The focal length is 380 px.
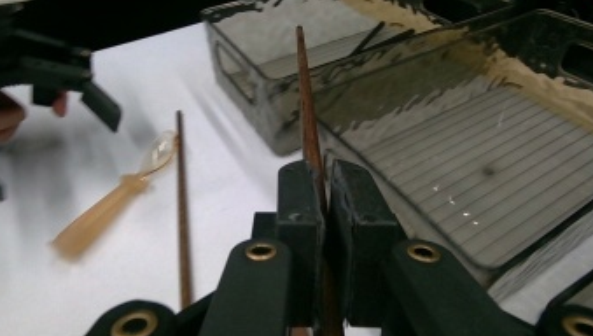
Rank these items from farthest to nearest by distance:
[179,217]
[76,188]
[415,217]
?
[76,188], [179,217], [415,217]

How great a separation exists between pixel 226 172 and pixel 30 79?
161mm

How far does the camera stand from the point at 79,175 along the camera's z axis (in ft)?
1.039

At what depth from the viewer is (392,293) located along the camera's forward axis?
0.071m

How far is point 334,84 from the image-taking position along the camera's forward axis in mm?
274

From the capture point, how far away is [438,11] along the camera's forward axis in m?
0.469

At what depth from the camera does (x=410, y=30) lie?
0.465 m

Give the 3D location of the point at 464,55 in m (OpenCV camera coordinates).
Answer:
(0.142, -0.096, 0.326)

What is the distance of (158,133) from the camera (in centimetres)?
35.3

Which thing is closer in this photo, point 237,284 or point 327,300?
point 237,284

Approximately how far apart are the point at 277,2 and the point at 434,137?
21.4 cm

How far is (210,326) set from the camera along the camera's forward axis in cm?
5.2

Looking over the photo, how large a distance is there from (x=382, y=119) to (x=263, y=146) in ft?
0.342

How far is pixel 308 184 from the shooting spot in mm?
89

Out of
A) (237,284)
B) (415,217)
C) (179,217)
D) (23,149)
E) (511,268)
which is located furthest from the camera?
(23,149)

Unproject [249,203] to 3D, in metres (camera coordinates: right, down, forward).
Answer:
(-0.036, 0.027, 0.289)

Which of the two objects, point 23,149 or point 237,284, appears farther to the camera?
point 23,149

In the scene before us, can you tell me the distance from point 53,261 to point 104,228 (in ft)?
0.126

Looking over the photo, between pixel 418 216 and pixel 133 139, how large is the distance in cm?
27.1

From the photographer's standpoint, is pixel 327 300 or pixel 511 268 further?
pixel 511 268

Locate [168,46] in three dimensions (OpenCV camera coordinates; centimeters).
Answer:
(-16.3, -15.6, 47.7)

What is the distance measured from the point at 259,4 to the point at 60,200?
0.265 m

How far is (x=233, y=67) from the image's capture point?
1.129 ft
